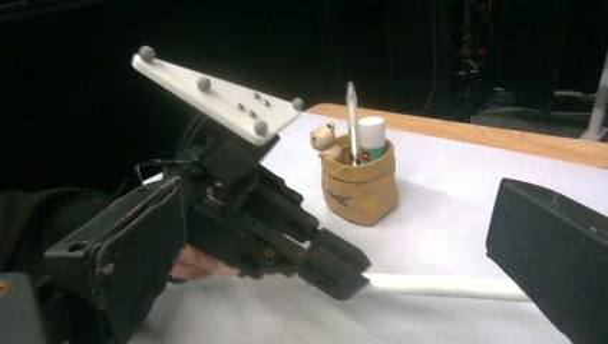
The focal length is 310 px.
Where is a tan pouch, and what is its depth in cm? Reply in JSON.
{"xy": [360, 187], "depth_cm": 30.7}
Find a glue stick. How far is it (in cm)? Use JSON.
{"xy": [372, 129], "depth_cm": 29.9}
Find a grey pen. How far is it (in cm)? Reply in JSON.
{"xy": [352, 96], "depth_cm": 35.1}
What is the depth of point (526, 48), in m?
1.527
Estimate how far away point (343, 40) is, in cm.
157.8
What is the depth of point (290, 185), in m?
0.439
